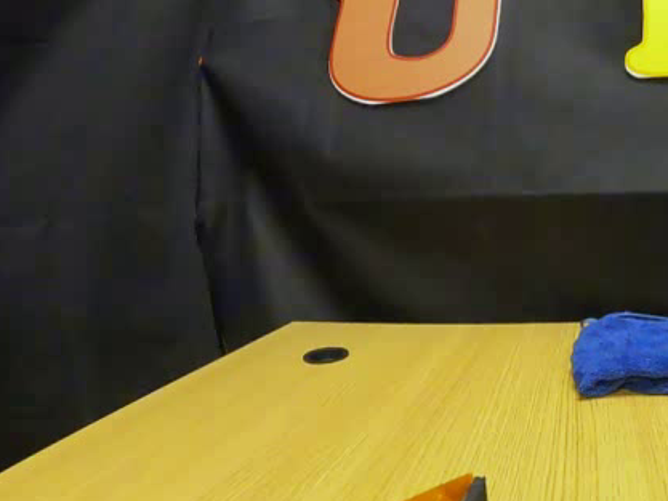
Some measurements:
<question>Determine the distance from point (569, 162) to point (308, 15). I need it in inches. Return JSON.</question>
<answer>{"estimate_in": 21.6}</answer>
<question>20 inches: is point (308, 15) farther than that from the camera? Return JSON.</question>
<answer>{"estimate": true}</answer>
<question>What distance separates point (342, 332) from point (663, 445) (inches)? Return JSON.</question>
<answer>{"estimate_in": 18.7}</answer>
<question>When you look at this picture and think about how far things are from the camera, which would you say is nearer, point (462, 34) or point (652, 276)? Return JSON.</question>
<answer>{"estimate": "point (652, 276)"}</answer>
